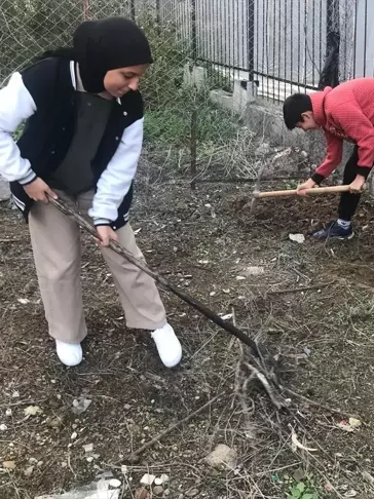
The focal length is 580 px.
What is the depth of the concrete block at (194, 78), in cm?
713.1
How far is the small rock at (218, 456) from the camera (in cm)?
217.6
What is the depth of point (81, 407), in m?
2.430
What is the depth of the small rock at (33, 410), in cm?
240.6
